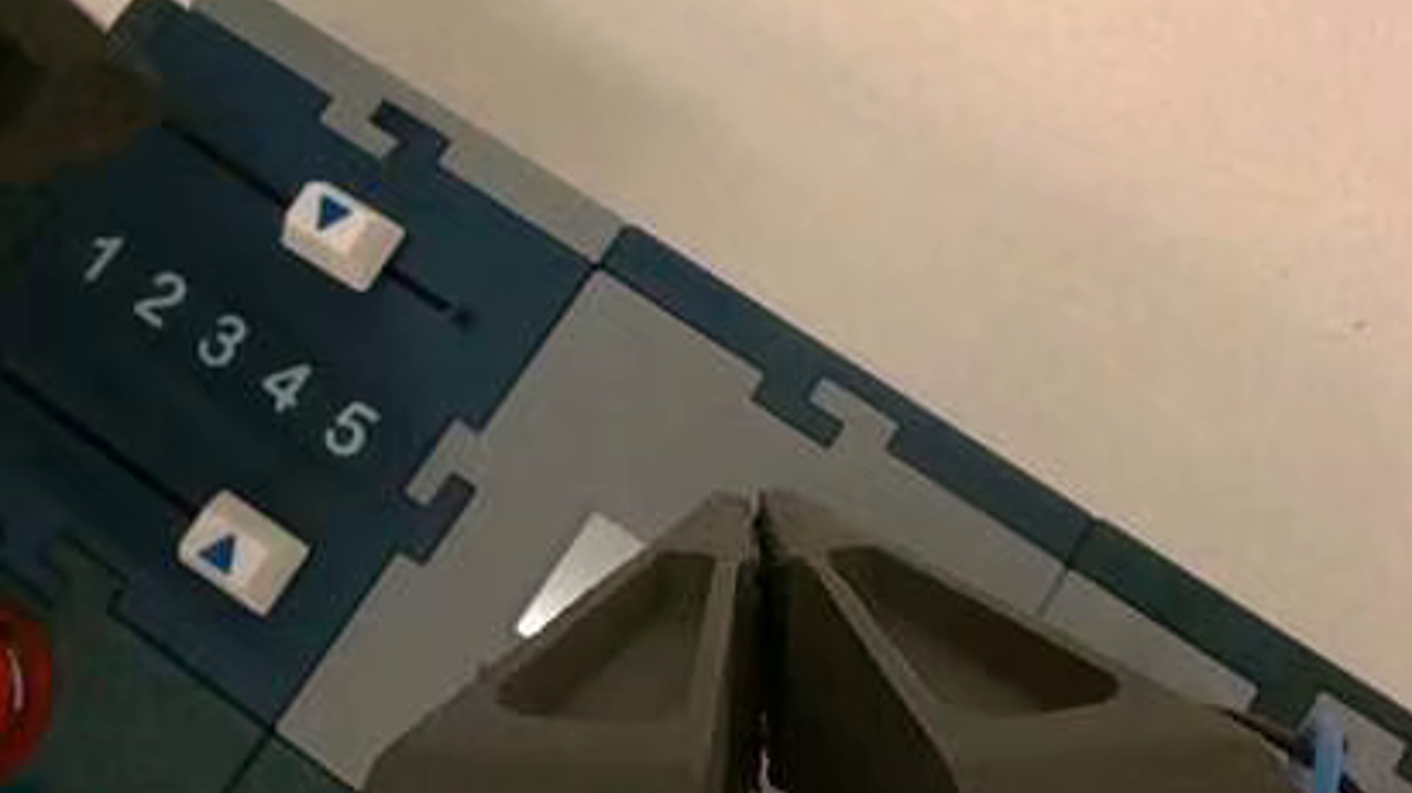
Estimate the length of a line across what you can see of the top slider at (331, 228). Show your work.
Real span ≈ 1.9 cm
Endpoints: (293, 203), (385, 264)
Span in the image = √((385 - 293)² + (264 - 203)²) = 110 px
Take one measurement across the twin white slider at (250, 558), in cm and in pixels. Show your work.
Real span ≈ 1.9 cm
Endpoints: (195, 520), (288, 585)
Span in the image = √((288 - 195)² + (585 - 520)²) = 113 px
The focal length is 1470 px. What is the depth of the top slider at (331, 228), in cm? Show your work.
Distance = focal length · real span / span in the image = 1470 · 1.9 / 110 = 25.4 cm
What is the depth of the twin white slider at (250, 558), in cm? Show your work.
Distance = focal length · real span / span in the image = 1470 · 1.9 / 113 = 24.7 cm
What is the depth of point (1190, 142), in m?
0.358
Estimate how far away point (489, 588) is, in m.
0.254
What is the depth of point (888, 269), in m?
0.353
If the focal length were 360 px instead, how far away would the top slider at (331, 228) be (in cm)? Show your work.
Distance = focal length · real span / span in the image = 360 · 1.9 / 110 = 6.2 cm
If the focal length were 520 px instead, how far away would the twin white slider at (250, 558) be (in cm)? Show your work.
Distance = focal length · real span / span in the image = 520 · 1.9 / 113 = 8.7 cm
